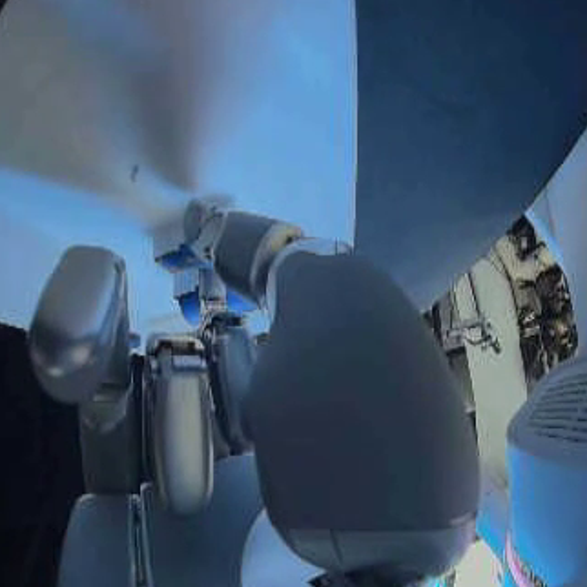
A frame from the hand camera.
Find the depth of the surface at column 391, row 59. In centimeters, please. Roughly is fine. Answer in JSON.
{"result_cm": 7}
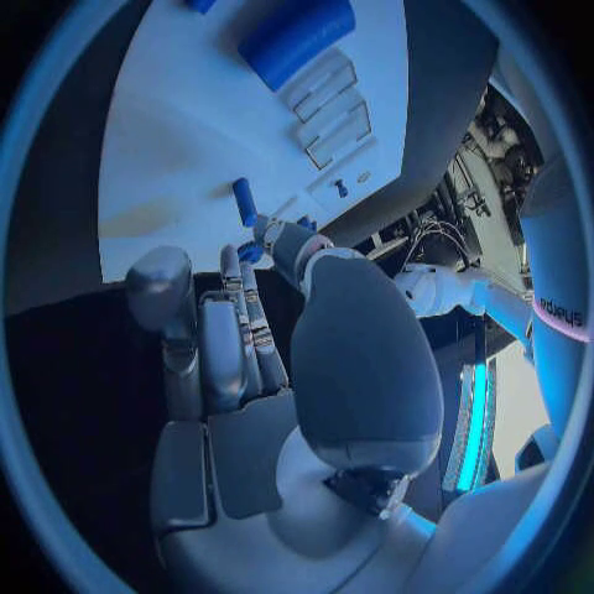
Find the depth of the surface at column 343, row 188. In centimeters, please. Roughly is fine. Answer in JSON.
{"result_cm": 21}
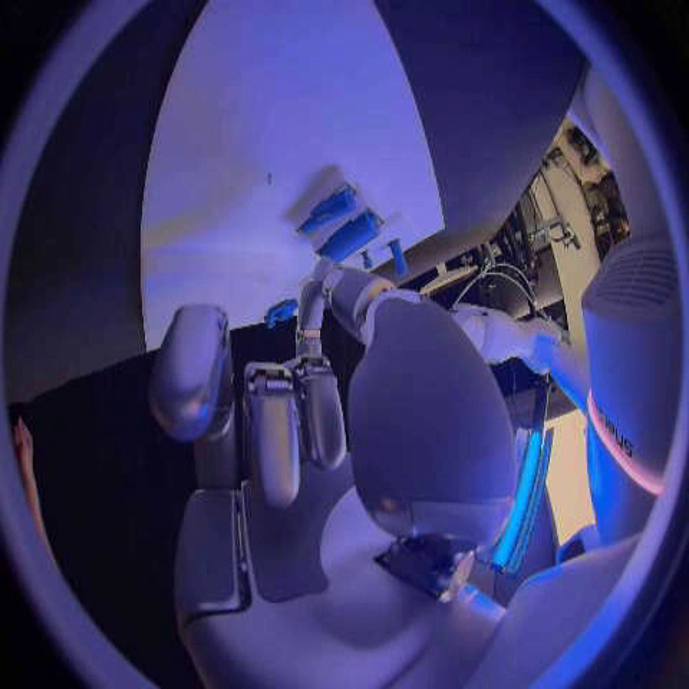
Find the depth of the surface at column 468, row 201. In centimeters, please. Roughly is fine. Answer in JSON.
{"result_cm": 23}
